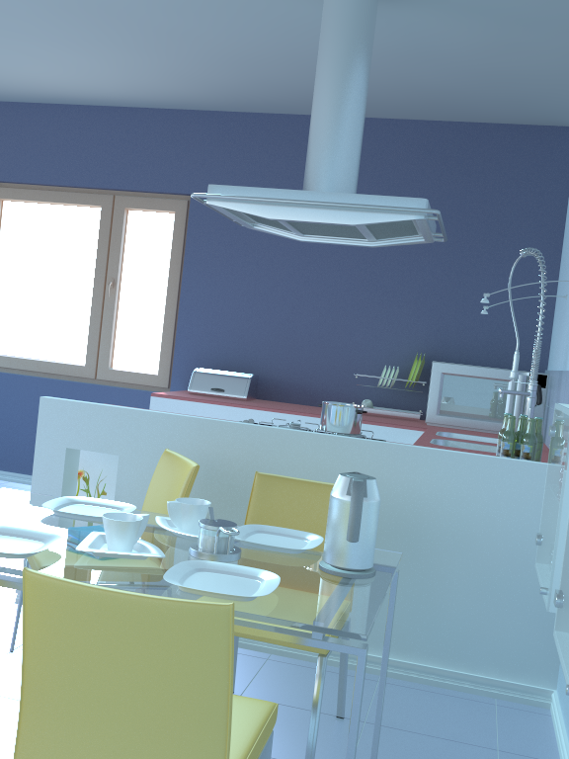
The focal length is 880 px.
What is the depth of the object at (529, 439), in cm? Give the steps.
Endpoints: (535, 417), (529, 460)
Real size ≈ 14.9 cm
Size in the image = √((535 - 529)² + (460 - 417)²) = 43 px
Depth = focal length · real size / size in the image = 880 · 14.9 / 43 = 304.9 cm
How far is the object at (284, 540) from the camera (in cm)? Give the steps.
Endpoints: (237, 534), (321, 543)
Real size ≈ 21.4 cm
Size in the image = √((321 - 237)² + (543 - 534)²) = 84 px
Depth = focal length · real size / size in the image = 880 · 21.4 / 84 = 224.2 cm
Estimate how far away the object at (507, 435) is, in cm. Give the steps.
Endpoints: (511, 414), (503, 456)
Real size ≈ 15.0 cm
Size in the image = √((511 - 503)² + (456 - 414)²) = 43 px
Depth = focal length · real size / size in the image = 880 · 15.0 / 43 = 307.0 cm
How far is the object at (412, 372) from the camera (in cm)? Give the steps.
Endpoints: (420, 354), (409, 386)
Real size ≈ 19.8 cm
Size in the image = √((420 - 409)² + (386 - 354)²) = 34 px
Depth = focal length · real size / size in the image = 880 · 19.8 / 34 = 512.5 cm
